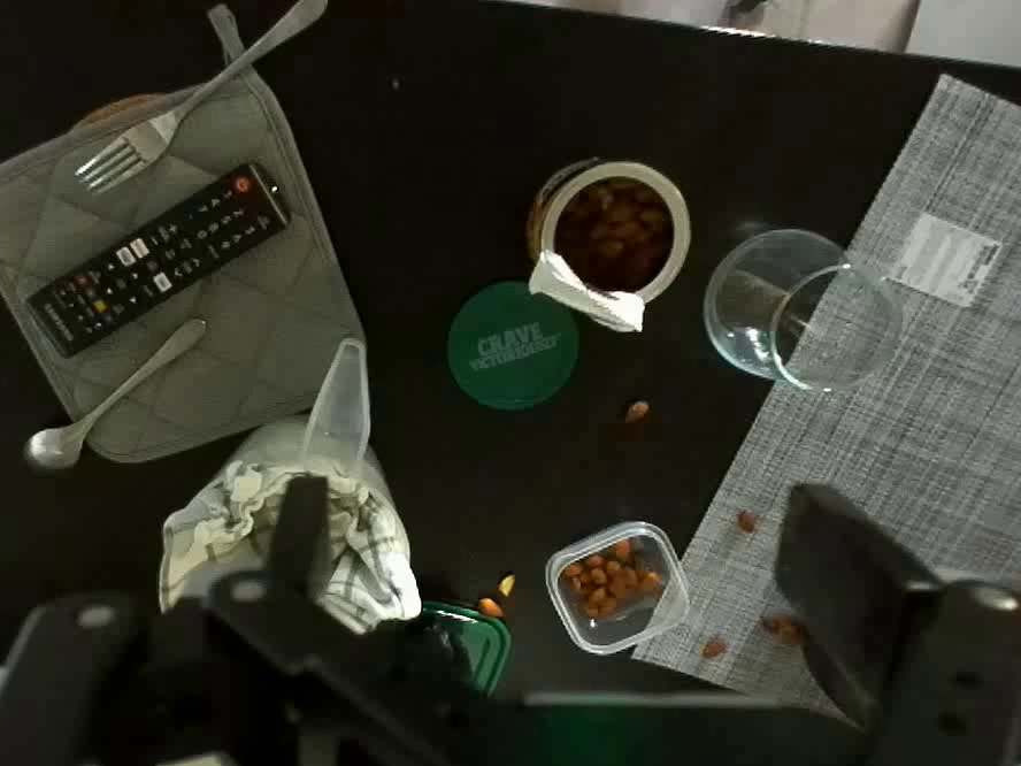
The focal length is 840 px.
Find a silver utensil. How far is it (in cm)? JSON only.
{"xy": [51, 450], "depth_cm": 57.4}
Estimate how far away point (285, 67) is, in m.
0.509
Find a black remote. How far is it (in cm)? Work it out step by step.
Position in the image: (230, 214)
Endpoints: (45, 330), (277, 187)
Apparent size = sqrt((277 - 45)**2 + (330 - 187)**2) = 273 px
Real size ~ 17.0 cm
Depth = focal length * real size / apparent size = 840 * 17.0 / 273 = 52.3 cm
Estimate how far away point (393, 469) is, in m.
0.597
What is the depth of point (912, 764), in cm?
7.6
